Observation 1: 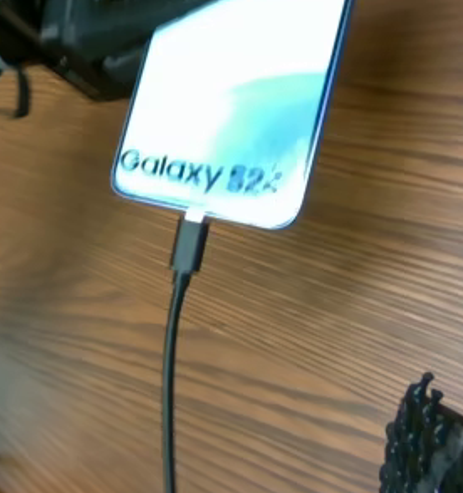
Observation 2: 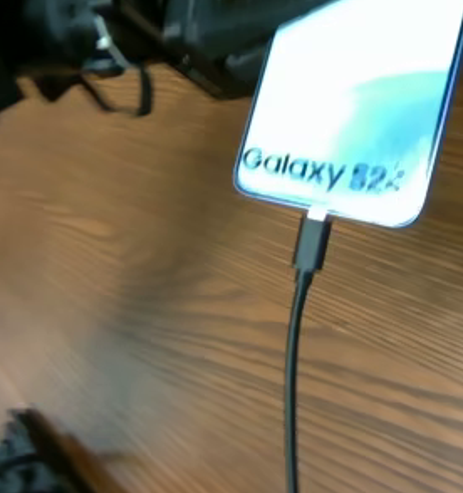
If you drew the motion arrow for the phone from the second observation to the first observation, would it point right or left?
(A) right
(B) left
(B)
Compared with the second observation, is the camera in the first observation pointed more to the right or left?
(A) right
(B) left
(A)
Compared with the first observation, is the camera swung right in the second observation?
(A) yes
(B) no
(B)
